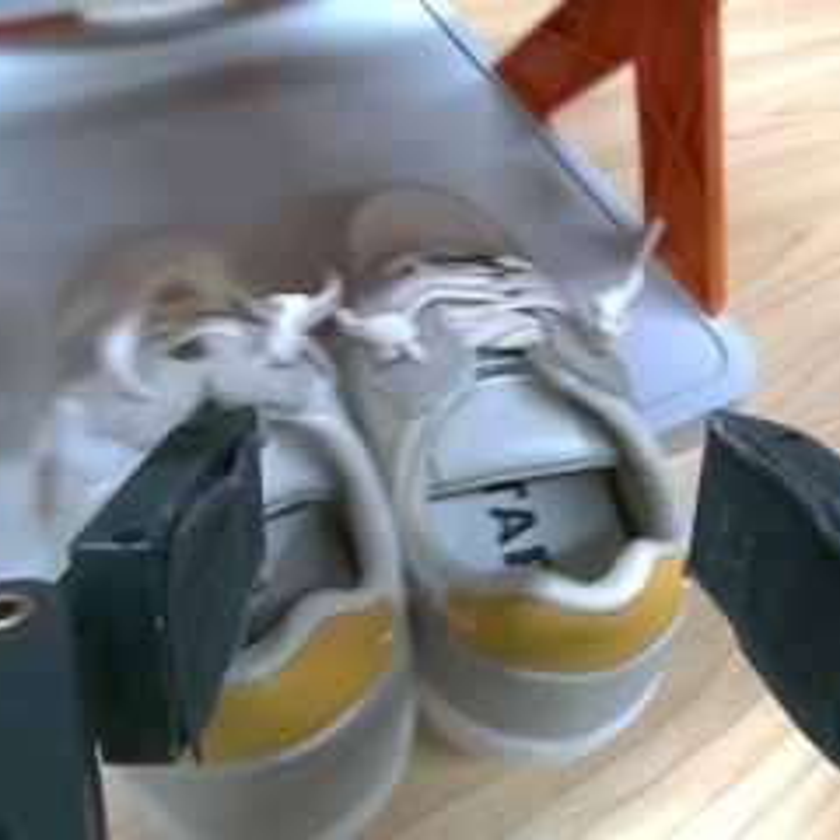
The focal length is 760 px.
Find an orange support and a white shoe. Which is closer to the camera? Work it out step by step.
Orange support: at (677, 145), depth: about 24.2 cm
White shoe: at (484, 376), depth: about 16.4 cm
Compare the depths: 16.4 < 24.2
Answer: white shoe
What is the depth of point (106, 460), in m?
0.13
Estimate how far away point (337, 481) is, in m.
0.14
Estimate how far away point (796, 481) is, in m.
0.08
